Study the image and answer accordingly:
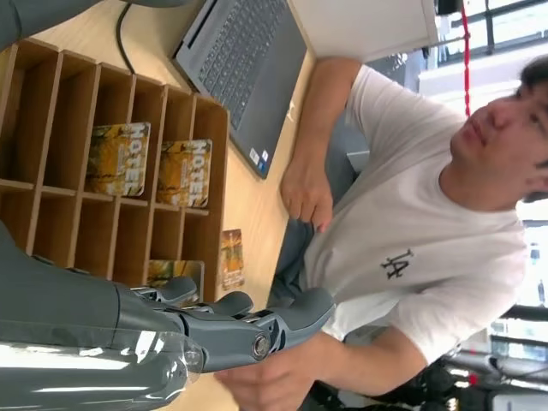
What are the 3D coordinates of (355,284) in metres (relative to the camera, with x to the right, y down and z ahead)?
(0.155, 0.152, 0.723)

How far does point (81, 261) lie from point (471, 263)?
0.602m

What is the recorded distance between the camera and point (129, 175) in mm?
261

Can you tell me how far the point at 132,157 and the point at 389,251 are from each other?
0.541m

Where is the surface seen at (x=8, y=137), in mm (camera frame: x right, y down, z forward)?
(-210, -54, 273)

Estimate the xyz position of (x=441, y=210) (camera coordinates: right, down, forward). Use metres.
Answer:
(0.282, 0.008, 0.652)

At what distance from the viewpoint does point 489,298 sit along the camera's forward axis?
61.2cm

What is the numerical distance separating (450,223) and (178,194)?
51.5cm

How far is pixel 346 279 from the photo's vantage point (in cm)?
73.1

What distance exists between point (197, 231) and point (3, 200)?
5.77 inches

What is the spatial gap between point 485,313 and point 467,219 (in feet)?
0.498

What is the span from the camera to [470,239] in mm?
635

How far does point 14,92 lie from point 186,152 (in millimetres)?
144

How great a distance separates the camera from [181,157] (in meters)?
0.302

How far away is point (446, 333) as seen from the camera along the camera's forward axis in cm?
59.8

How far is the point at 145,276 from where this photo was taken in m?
0.267

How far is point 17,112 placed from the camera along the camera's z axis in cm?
27.8

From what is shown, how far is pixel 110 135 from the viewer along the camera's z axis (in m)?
0.274
